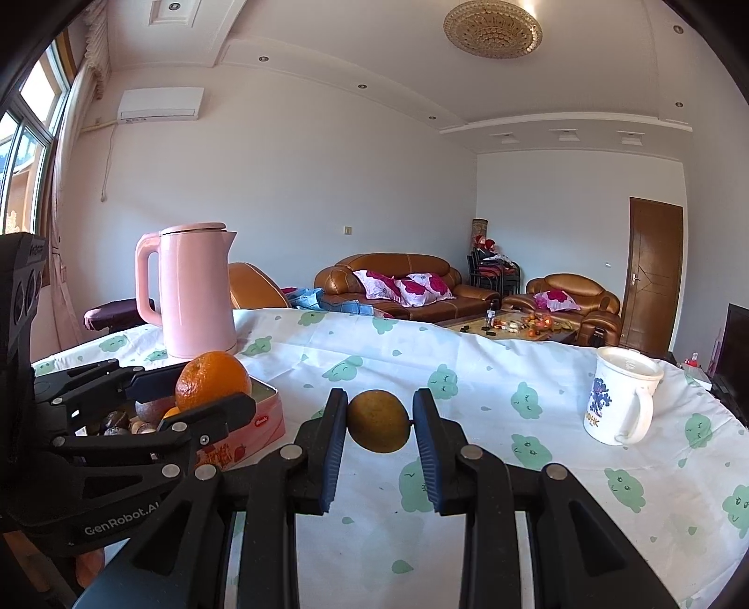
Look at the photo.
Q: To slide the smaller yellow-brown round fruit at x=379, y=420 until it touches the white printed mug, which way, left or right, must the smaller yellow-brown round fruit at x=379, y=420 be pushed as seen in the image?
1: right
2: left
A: 1
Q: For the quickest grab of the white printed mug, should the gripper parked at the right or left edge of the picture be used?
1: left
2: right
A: 2
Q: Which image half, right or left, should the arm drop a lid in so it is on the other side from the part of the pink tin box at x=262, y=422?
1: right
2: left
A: 1
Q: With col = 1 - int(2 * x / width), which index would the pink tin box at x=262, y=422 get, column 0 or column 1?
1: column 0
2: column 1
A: 2
